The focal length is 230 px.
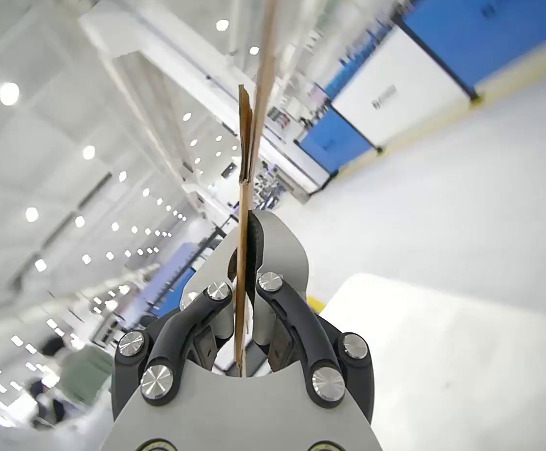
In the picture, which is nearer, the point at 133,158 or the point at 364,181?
the point at 364,181

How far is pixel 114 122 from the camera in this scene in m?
3.638

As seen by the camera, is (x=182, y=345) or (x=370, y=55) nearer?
(x=182, y=345)

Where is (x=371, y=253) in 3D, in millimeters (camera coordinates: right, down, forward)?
(853, 272, 2153)

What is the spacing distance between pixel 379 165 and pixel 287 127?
1858mm

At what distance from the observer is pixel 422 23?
2198 mm

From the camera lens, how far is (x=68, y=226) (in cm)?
407.9

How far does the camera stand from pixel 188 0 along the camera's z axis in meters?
3.189

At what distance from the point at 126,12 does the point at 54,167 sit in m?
2.367

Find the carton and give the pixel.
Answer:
(248, 166)

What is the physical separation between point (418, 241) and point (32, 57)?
417.0 cm

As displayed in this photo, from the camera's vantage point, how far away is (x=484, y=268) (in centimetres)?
121.4

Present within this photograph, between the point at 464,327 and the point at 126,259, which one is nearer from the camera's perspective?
the point at 464,327

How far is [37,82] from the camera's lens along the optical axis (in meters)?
2.348

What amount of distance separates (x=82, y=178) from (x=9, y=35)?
228.7 centimetres

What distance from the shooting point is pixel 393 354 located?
1.375ft

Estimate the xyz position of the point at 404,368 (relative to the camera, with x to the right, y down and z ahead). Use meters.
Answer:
(0.212, 0.235, 0.387)

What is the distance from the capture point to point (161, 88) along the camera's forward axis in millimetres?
3995
